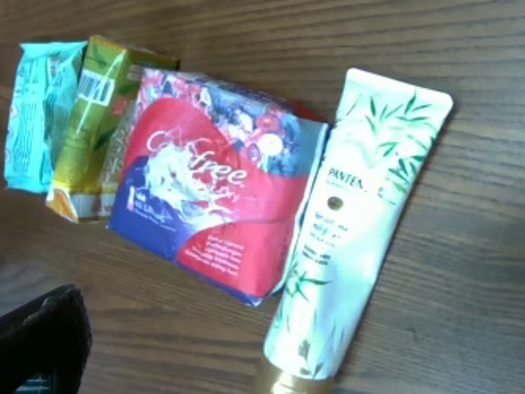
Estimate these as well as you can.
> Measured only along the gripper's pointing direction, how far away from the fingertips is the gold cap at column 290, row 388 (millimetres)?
135 mm more.
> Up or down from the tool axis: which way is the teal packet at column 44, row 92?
Move down.
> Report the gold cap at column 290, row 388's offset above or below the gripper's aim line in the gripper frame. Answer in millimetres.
It's 190 mm down.
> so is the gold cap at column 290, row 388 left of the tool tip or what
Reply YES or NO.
YES
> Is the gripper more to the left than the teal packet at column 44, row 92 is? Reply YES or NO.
NO
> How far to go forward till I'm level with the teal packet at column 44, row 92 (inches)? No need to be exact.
13 in or so.
